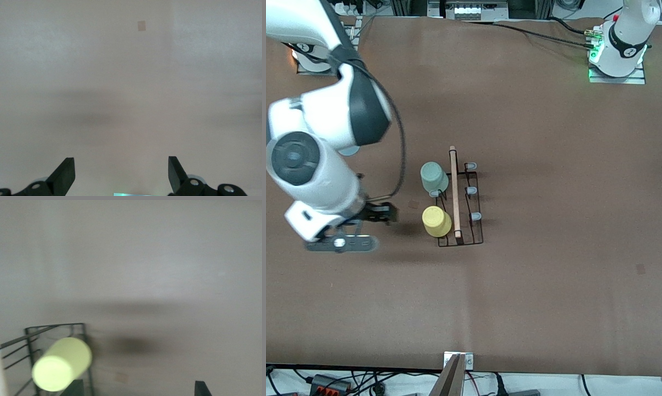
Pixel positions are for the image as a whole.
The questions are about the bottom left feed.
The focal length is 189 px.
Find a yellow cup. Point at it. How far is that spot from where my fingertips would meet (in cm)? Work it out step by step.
Where the fingertips would meet: pixel (141, 385), depth ≈ 16.4 cm
Yellow cup: pixel (60, 365), depth ≈ 28.2 cm
Ahead = object depth - fingertip depth = 28.2 - 16.4 = 11.8 cm
Right of the fingertips ≈ -13.0 cm
Down from the fingertips ≈ 1.4 cm
Distance = √(ahead² + right² + down²) = √(11.8² + (-13.0)² + 1.4²) = 17.6 cm
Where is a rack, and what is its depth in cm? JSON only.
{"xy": [84, 330], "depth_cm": 42.3}
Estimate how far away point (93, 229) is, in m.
0.393
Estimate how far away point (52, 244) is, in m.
0.396
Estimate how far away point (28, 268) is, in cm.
40.2
